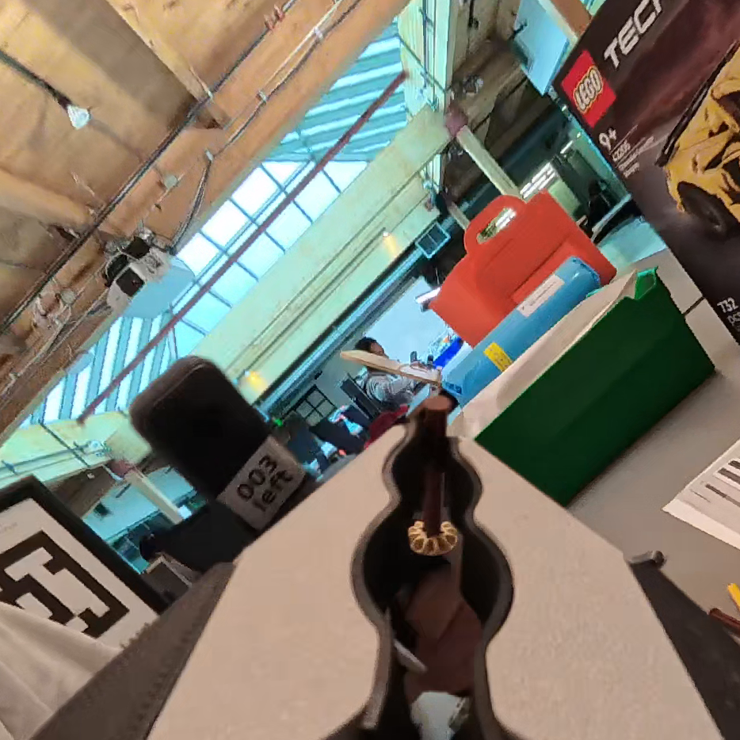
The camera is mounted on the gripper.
pixel column 238, row 593 distance from viewpoint	3 inches
front-most of pixel column 704, row 308, pixel column 350, row 688	Pixel column 350, row 688
pixel column 663, row 454 rearward offset from pixel column 168, row 663	15 inches
pixel column 634, row 656 range from camera	3 inches
pixel column 262, row 619 observed depth	3 inches
